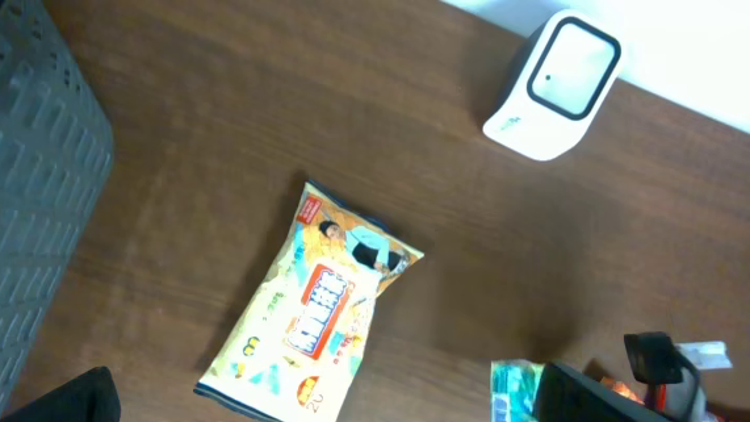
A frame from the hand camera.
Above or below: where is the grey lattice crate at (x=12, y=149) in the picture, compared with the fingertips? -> above
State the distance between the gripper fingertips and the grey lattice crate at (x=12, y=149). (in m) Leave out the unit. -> 0.23
